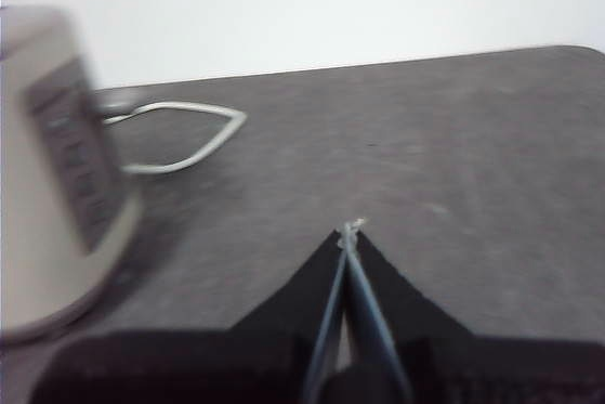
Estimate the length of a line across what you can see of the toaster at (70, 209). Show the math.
Actual size ≈ 18.6 cm
Edges: (70, 21), (70, 321)
Size in pixels = 321 - 21 = 300 px
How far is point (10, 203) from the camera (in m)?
0.256
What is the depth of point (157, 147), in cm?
54.3
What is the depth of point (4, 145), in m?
0.247
